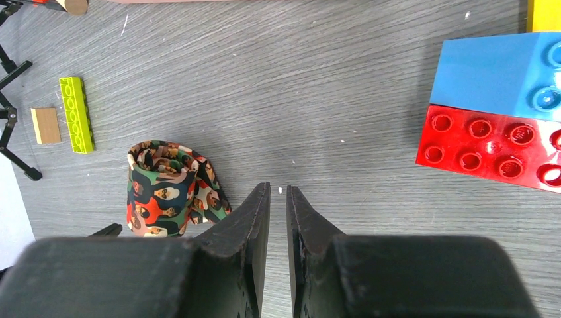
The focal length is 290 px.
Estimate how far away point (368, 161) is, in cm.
20.4
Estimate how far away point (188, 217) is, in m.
0.267
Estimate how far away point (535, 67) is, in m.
0.106
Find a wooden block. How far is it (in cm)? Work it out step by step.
Position in the image: (45, 120)
Endpoints: (43, 108), (48, 143)
Apparent size = sqrt((48 - 43)^2 + (143 - 108)^2) = 35 px
True size: about 4.9 cm
Depth = focal length * true size / apparent size = 290 * 4.9 / 35 = 40.6 cm
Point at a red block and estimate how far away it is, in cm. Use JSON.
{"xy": [489, 146], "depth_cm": 13.4}
